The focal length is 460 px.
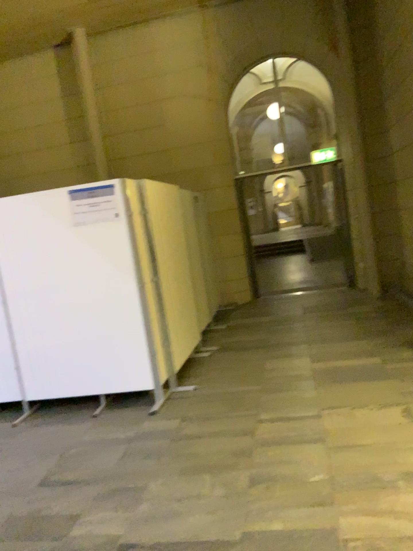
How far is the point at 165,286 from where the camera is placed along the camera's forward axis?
14.3ft

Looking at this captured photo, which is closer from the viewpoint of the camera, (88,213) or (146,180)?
(88,213)

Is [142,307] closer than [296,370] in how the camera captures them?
Yes

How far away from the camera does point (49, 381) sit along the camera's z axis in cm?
409

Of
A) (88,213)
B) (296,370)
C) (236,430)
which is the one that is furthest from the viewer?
(296,370)

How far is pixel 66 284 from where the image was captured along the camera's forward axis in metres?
3.94

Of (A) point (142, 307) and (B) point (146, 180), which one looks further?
(B) point (146, 180)

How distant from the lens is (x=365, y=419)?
10.0 ft

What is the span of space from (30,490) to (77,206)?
6.98 feet

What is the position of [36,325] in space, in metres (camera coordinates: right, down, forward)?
(-1.48, 0.49, 4.03)

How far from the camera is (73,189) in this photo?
3.78 m

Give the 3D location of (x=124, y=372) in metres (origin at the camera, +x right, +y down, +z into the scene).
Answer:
(-0.70, 0.89, 3.97)

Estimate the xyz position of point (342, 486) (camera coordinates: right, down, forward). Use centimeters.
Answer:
(71, 113, 238)

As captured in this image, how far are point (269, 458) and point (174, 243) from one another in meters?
2.51

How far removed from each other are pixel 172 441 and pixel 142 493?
1.91 feet

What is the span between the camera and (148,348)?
393cm

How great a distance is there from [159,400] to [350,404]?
1.54 m

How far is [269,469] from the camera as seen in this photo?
8.70 feet

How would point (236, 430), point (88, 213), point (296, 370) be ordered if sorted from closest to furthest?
point (236, 430)
point (88, 213)
point (296, 370)

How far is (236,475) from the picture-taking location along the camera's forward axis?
104 inches

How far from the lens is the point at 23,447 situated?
3426mm

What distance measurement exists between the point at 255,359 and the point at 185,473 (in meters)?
2.05

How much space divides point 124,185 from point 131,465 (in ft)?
7.16
